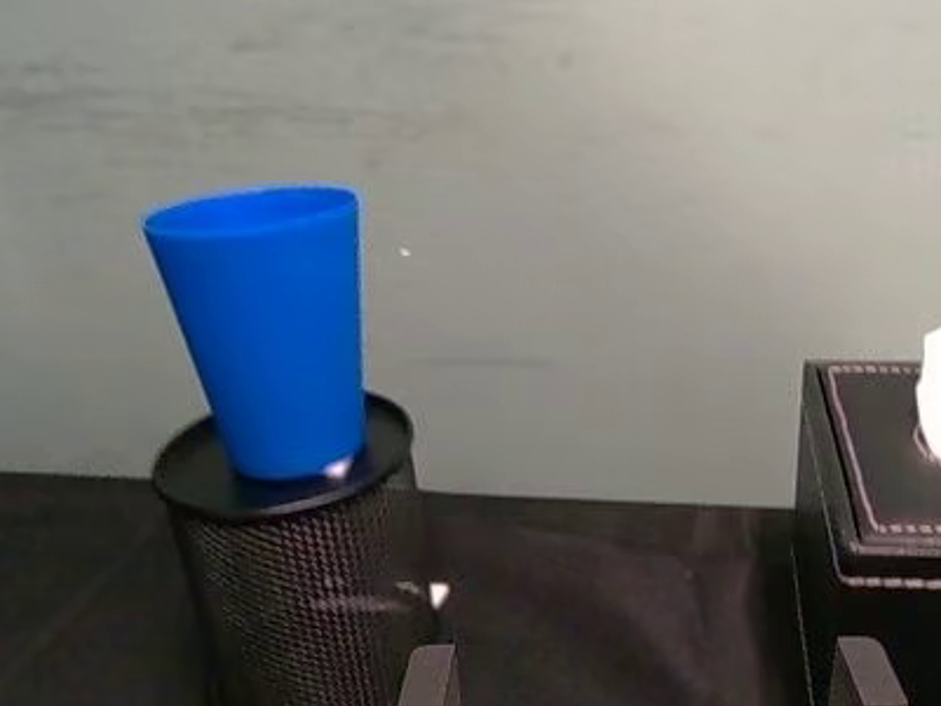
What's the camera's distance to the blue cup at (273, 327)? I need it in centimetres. About 26.4 cm from the camera.
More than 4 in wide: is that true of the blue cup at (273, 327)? no
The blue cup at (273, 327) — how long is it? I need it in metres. Estimated 0.096 m.
